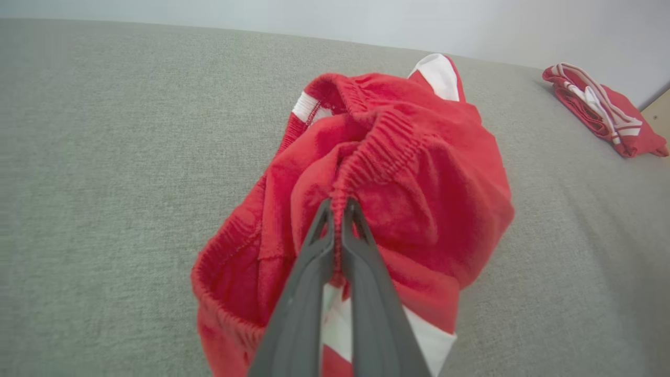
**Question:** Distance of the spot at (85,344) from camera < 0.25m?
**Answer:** yes

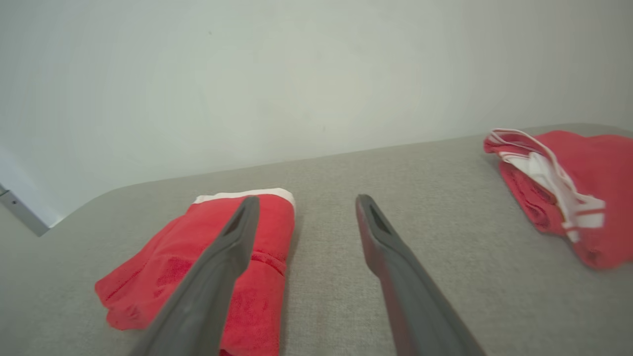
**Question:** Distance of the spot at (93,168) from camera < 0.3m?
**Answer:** no

